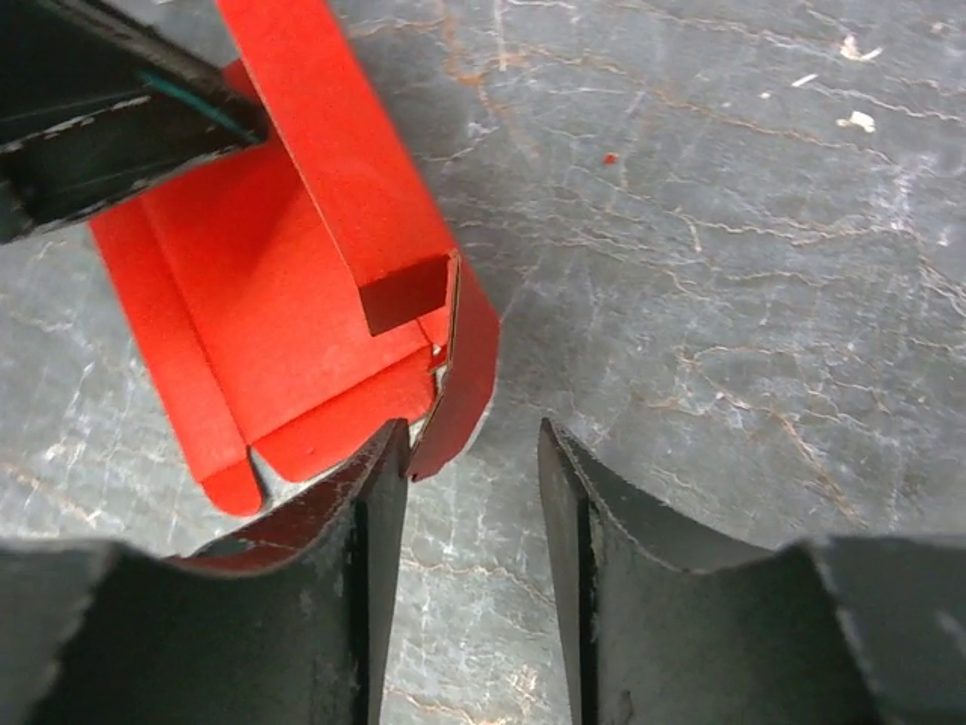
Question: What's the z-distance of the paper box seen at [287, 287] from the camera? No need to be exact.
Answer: 0.22 meters

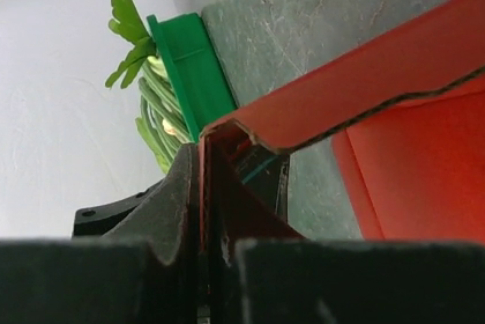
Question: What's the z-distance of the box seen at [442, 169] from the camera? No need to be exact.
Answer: 0.16 meters

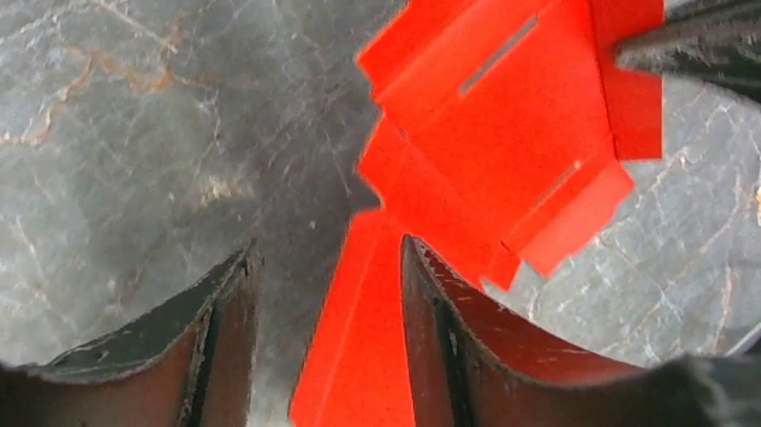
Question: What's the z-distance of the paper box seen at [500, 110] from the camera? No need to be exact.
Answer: 0.21 meters

